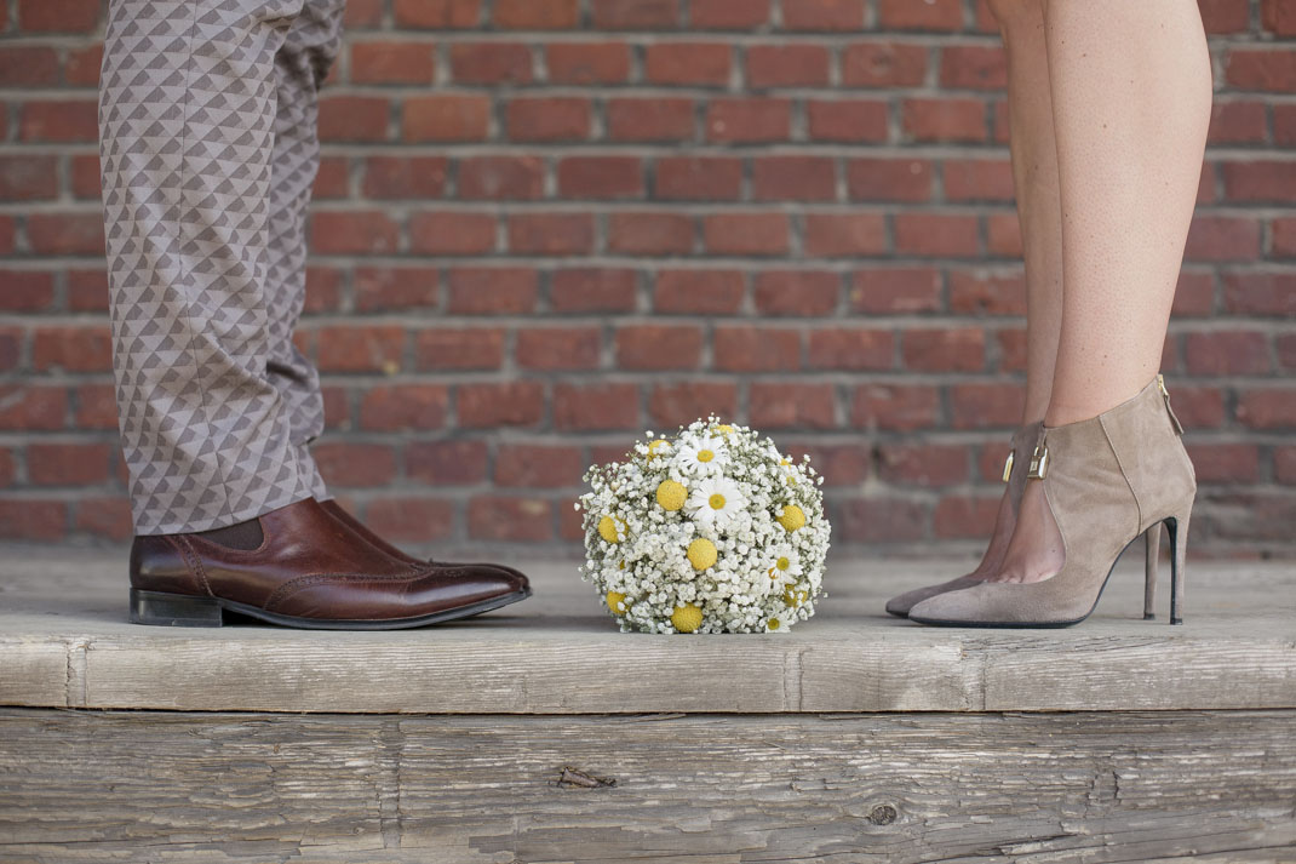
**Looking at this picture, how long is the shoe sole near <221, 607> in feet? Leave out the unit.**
1.0

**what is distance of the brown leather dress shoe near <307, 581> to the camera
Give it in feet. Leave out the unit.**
4.4

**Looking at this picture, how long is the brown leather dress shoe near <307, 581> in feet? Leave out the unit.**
1.0

